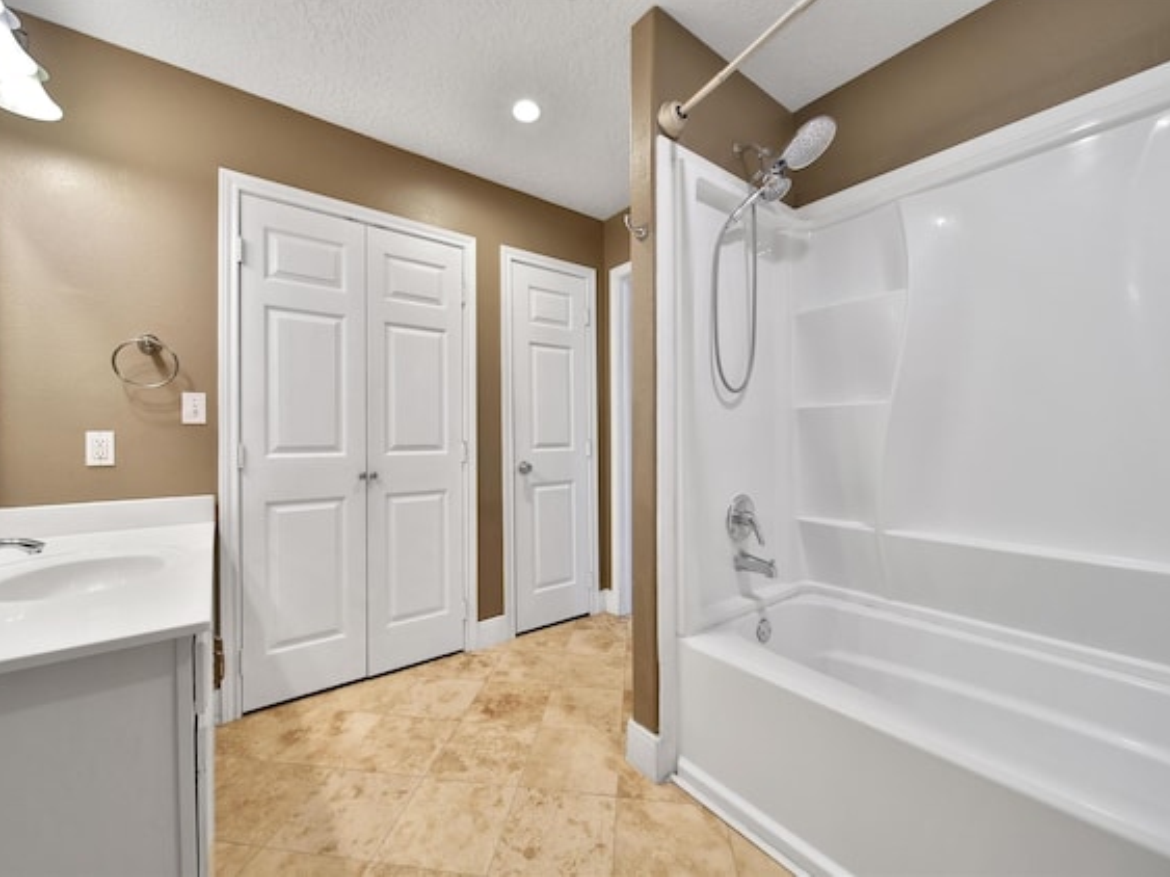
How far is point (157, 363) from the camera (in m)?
1.59
